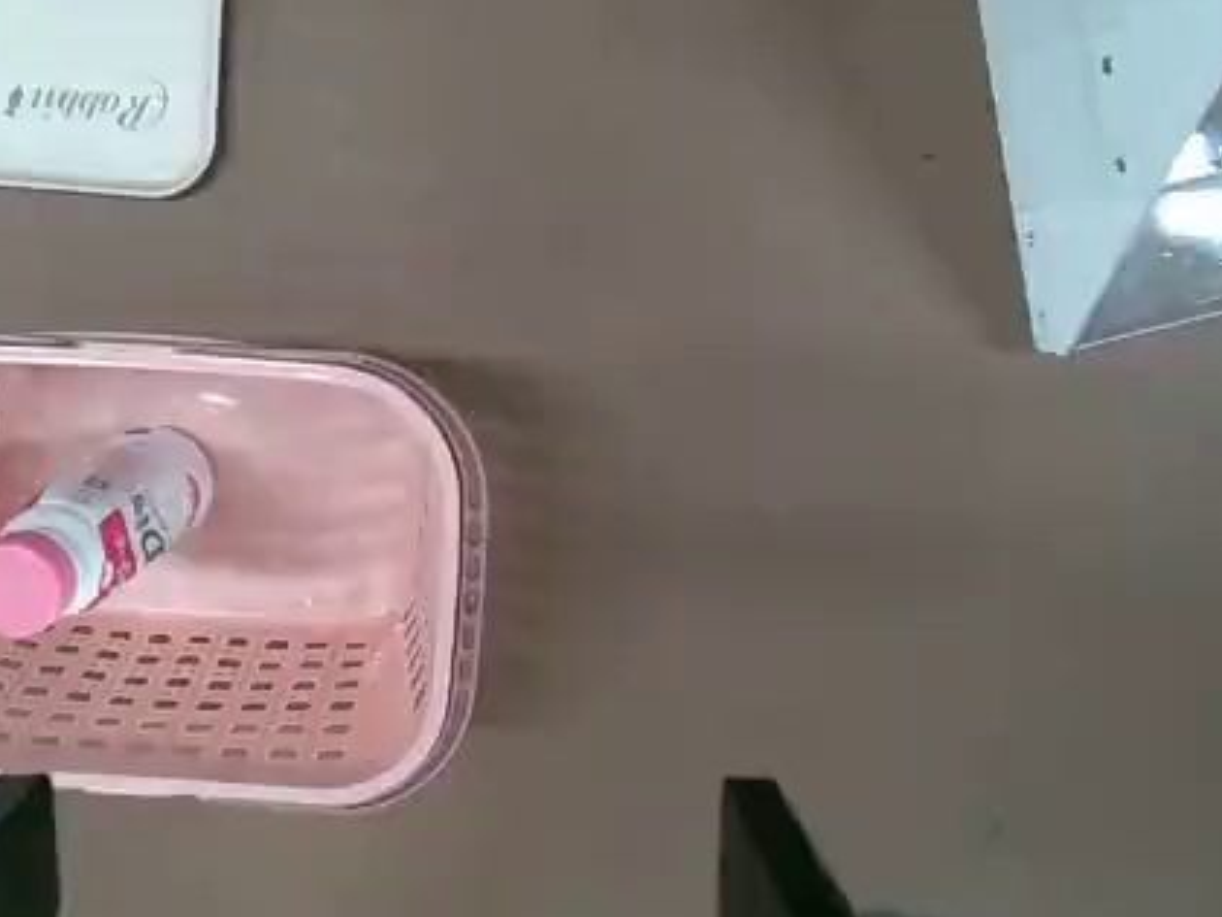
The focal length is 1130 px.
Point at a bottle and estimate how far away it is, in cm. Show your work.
Pixel: (112, 519)
Endpoints: (53, 483), (122, 581)
Size in pixels = √((122 - 53)² + (581 - 483)²) = 120 px
Actual size ≈ 5.4 cm
Distance = focal length × actual size / size in pixels = 1130 × 5.4 / 120 = 50.9 cm
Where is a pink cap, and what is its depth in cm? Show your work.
Pixel: (21, 583)
Endpoints: (20, 534), (20, 636)
Size in pixels = 636 - 534 = 102 px
Actual size ≈ 4.0 cm
Distance = focal length × actual size / size in pixels = 1130 × 4.0 / 102 = 44.3 cm
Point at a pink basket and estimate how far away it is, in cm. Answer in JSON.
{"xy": [286, 659], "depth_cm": 61.2}
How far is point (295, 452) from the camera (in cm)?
63.4
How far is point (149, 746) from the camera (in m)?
0.518
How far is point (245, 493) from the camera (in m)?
0.638
